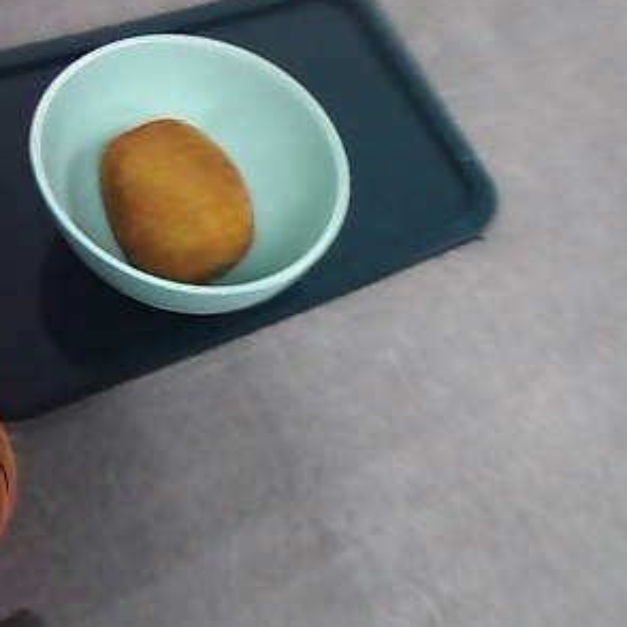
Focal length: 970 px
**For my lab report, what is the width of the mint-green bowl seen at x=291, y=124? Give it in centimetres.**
Probably around 12.7 cm.

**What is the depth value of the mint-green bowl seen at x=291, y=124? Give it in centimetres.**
Estimated at 42.3 cm.

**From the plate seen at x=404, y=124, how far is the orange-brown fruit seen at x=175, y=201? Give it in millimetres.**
Roughly 154 mm in a straight line.

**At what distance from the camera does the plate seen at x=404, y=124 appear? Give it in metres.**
That's 0.494 m.

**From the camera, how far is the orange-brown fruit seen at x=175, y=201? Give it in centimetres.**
Roughly 38.5 cm.

